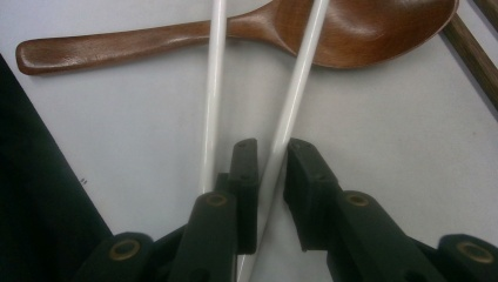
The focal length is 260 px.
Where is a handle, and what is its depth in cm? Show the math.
Pixel: (51, 55)
Opposite edges: (112, 33), (116, 62)
Apparent size = sqrt((116 - 112)^2 + (62 - 33)^2) = 29 px
Physical size: about 1.3 cm
Distance = focal length * physical size / apparent size = 260 * 1.3 / 29 = 11.7 cm
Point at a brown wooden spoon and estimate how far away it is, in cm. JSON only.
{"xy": [374, 28], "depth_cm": 9.5}
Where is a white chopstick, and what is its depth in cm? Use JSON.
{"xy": [317, 15], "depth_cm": 9.7}
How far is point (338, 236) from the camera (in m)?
0.062
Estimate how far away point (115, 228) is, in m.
0.116
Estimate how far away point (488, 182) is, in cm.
10.5
